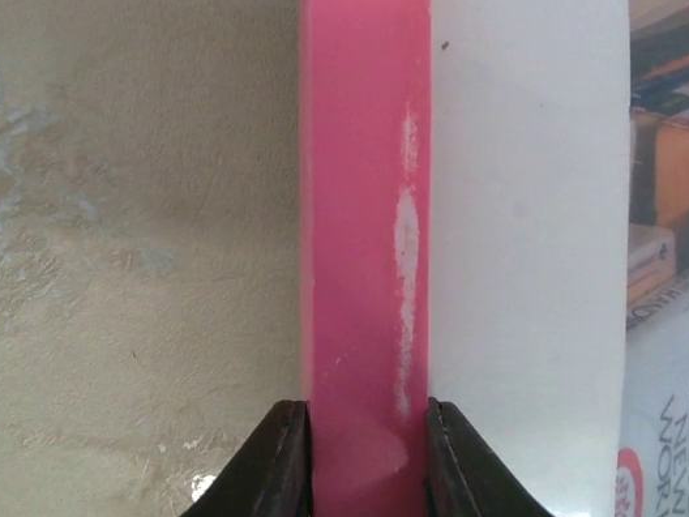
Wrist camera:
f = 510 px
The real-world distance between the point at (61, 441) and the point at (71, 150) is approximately 9.6 centimeters.
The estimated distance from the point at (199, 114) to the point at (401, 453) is 12.4 centimeters.
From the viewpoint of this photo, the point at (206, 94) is 16.2 centimeters away.
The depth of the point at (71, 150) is 16.2 centimeters.
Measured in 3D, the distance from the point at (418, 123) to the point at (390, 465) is 5.7 centimeters.
